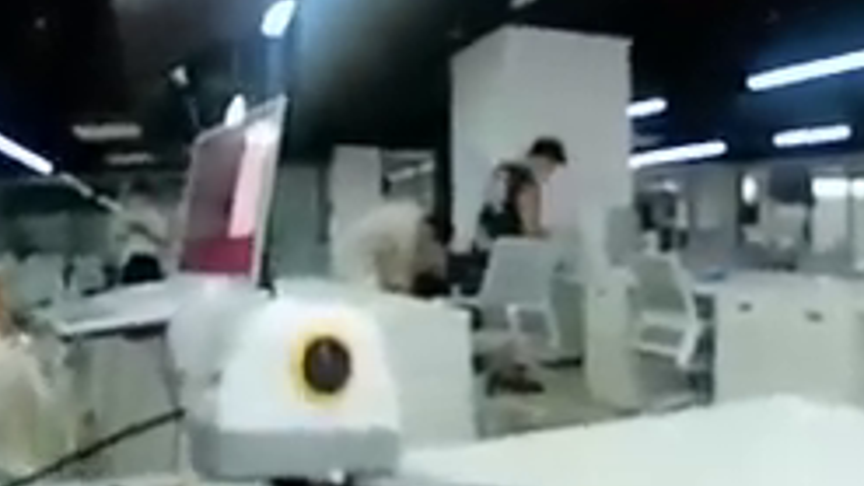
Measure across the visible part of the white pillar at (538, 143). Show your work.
Actual size ≈ 129.0 cm
Edges: (452, 143), (627, 143)
Size in pixels = 627 − 452 = 175 px
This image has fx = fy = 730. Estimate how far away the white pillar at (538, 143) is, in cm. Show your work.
Distance = focal length × actual size / size in pixels = 730 × 129.0 / 175 = 538.1 cm
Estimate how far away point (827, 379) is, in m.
2.657
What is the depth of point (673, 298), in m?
3.682
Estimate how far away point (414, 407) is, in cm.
234.3
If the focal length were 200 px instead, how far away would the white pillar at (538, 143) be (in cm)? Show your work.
Distance = focal length × actual size / size in pixels = 200 × 129.0 / 175 = 147.4 cm
